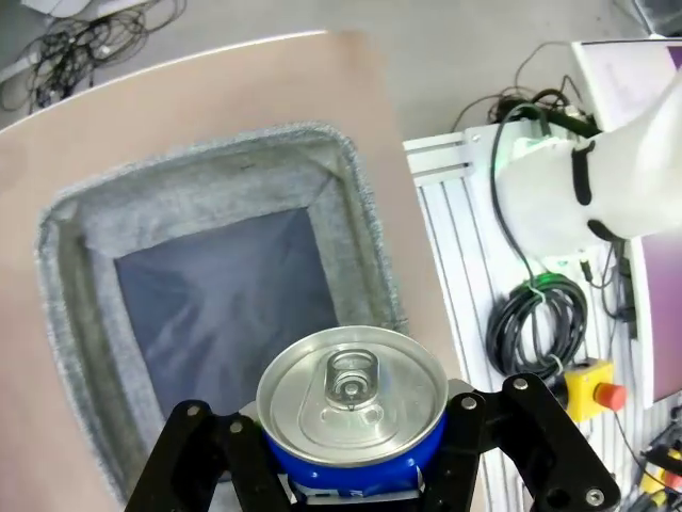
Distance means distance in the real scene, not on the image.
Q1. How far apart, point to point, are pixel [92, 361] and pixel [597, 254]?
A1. 609 mm

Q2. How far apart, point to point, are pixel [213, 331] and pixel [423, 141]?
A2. 346 mm

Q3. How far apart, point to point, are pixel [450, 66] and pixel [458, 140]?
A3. 1016 mm

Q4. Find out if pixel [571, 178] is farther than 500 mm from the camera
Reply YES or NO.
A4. NO

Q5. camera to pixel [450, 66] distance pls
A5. 1285 mm

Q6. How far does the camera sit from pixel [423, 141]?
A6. 473 mm

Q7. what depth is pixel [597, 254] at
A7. 476 mm

